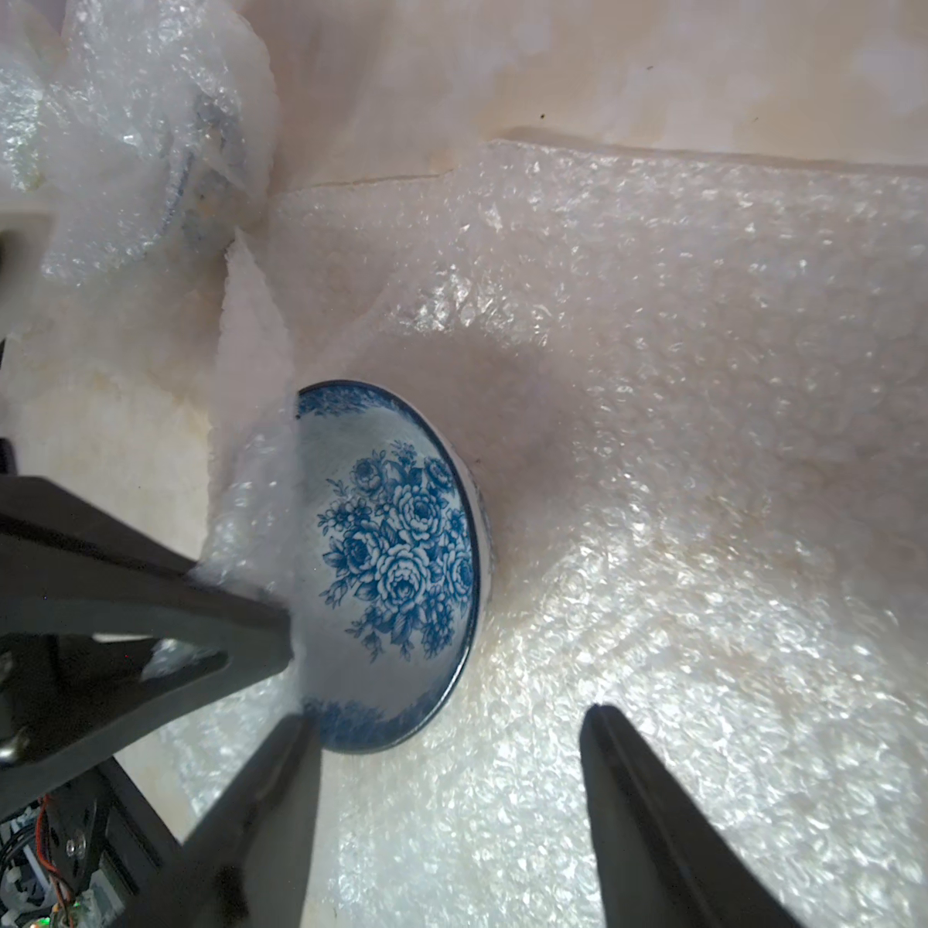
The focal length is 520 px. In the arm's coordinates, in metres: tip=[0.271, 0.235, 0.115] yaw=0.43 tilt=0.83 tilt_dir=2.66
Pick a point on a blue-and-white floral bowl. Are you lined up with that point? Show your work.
Blue-and-white floral bowl: pixel (402, 553)
Where the gripper would land if lowered straight down: (622, 652)
Error right in the picture ≈ -0.071 m
Error up in the picture ≈ 0.030 m
Picture right, in the arm's axes = (cos(yaw), sin(yaw)) = (cos(0.43), sin(0.43)) = (0.909, 0.417)
Picture up, in the arm's axes = (-sin(yaw), cos(yaw)) = (-0.417, 0.909)
Move = error right × picture right + error up × picture up = -0.071 × (0.909, 0.417) + 0.030 × (-0.417, 0.909) = (-0.077, -0.002) m
New position = tip + move = (0.271, 0.235) + (-0.077, -0.002) = (0.194, 0.233) m
Distance to move = √((-0.077)² + (-0.002)²) = 0.077 m
Lined up (within 0.02 m)? 0.077 ≥ 0.02, so no
